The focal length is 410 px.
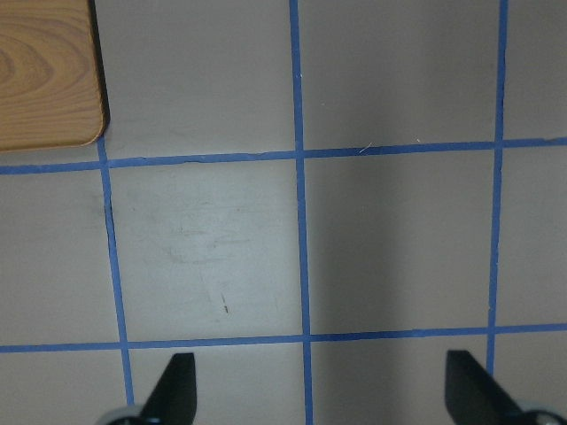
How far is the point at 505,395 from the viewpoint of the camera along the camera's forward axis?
0.114 metres

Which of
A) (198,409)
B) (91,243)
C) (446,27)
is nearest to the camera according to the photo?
(446,27)

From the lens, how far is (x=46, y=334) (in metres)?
0.537

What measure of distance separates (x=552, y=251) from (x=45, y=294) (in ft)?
2.129

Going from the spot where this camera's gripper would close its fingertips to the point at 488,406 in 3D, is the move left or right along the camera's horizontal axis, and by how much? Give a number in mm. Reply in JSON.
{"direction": "right", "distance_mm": 44}

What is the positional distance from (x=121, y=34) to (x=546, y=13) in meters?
0.493

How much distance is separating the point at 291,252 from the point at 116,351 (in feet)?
0.874

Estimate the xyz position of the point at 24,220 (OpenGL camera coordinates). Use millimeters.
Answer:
(-331, -10, -514)

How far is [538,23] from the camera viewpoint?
47.2 centimetres

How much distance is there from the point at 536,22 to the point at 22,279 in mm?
702

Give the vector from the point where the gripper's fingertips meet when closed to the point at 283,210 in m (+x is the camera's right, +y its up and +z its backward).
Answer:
(-0.016, 0.060, -0.349)

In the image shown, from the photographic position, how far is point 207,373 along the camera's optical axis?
0.544 meters

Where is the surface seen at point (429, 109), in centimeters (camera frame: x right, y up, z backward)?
(16.9, 12.2, -48.8)

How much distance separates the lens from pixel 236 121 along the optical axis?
19.40 inches

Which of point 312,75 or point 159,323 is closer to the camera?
point 312,75

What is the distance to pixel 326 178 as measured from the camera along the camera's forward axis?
50.2 centimetres

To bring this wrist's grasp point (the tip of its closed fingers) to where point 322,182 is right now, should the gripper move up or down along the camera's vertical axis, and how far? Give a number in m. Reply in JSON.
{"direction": "up", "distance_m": 0.094}

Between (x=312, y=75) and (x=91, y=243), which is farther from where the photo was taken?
(x=91, y=243)

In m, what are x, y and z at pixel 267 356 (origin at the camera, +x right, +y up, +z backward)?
(-0.026, -0.191, -0.539)

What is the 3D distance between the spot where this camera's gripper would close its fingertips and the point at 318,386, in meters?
0.424

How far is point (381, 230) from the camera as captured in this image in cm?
51.2

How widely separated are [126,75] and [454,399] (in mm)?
482

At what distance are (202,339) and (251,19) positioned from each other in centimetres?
40.2

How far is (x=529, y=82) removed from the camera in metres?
0.483

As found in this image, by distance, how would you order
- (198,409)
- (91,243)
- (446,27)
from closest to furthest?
1. (446,27)
2. (91,243)
3. (198,409)

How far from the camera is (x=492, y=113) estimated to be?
1.602ft
